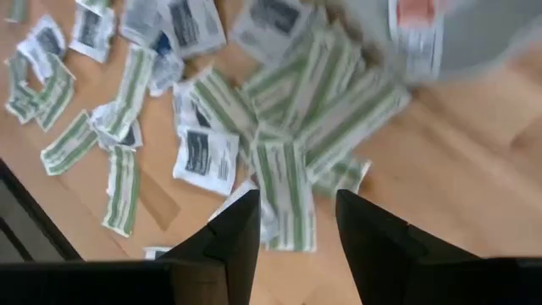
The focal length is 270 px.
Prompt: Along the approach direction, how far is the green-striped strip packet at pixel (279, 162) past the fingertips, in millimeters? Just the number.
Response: 91

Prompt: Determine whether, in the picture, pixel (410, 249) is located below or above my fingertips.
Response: Below

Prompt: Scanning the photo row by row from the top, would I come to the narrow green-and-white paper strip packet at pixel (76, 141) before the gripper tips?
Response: Yep

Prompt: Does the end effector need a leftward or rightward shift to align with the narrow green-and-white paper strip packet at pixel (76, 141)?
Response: left

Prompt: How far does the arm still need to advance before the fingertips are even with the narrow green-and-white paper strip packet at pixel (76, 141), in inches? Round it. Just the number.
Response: 7

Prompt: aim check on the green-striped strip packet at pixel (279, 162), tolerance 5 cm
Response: Yep

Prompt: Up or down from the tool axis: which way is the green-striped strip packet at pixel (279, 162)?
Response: down

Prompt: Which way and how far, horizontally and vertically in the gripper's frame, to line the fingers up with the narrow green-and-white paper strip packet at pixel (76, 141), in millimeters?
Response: 215 left; 31 down

